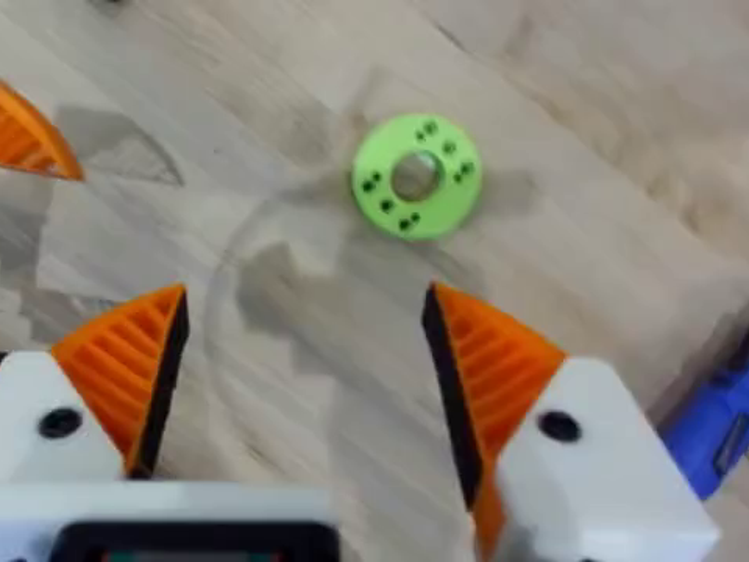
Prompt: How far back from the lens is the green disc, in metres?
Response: 0.414

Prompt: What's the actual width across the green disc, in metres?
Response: 0.088

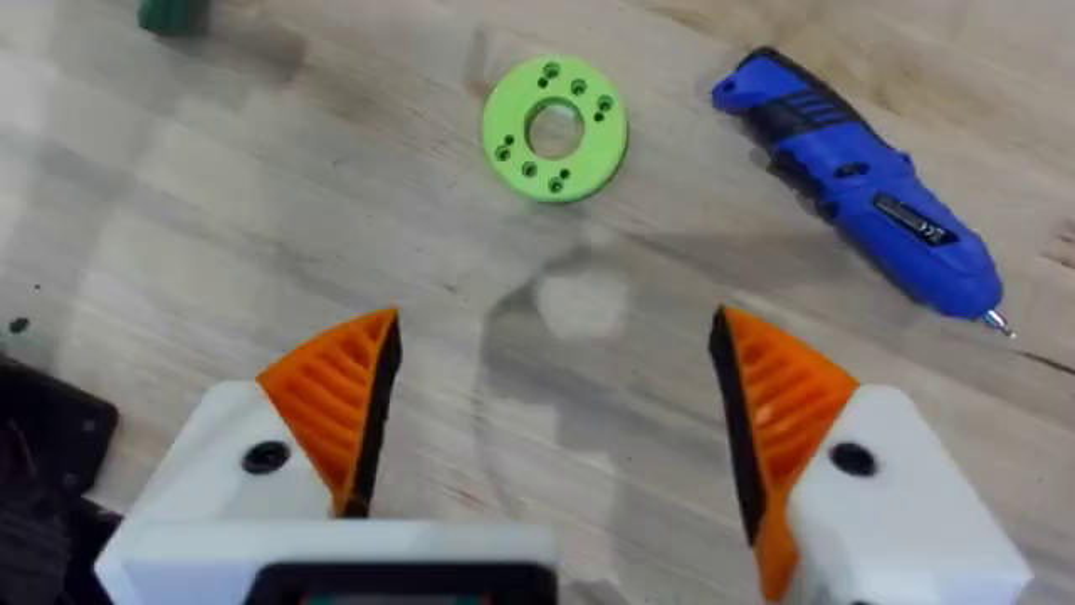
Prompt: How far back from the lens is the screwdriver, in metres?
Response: 0.342

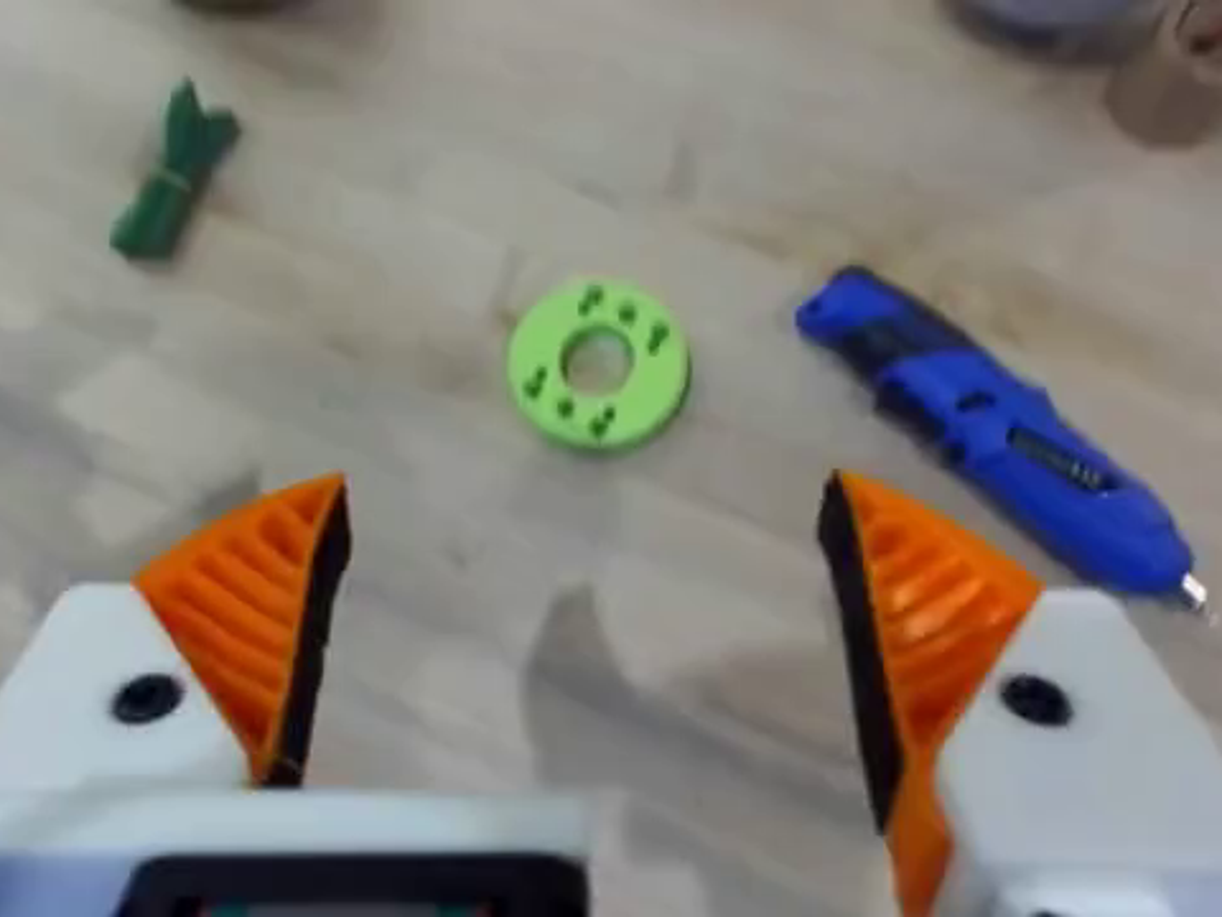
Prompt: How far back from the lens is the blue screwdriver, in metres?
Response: 0.409

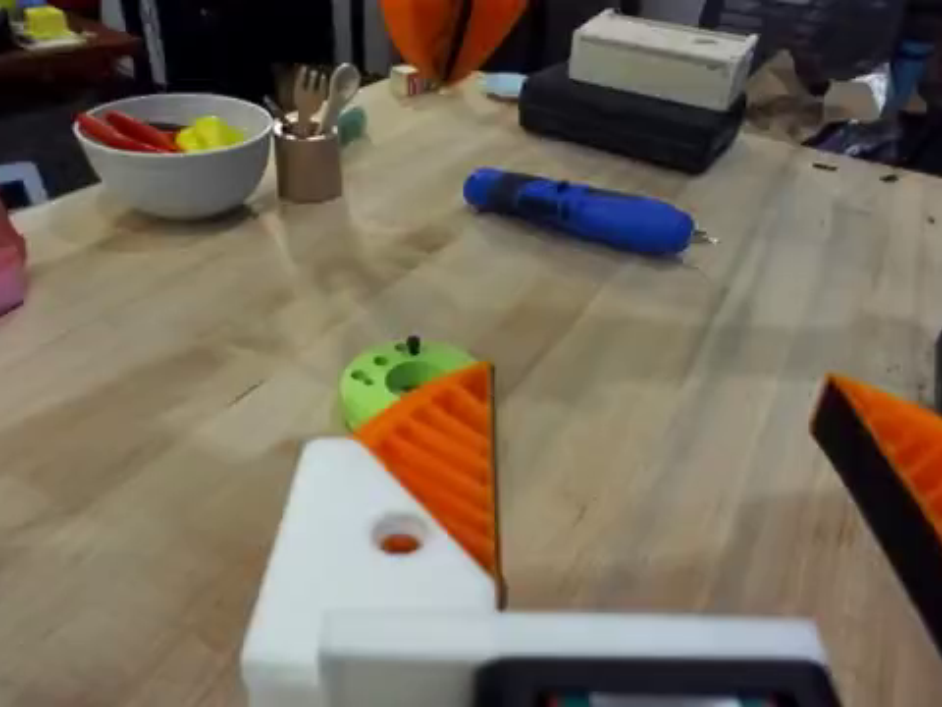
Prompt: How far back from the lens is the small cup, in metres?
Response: 0.628

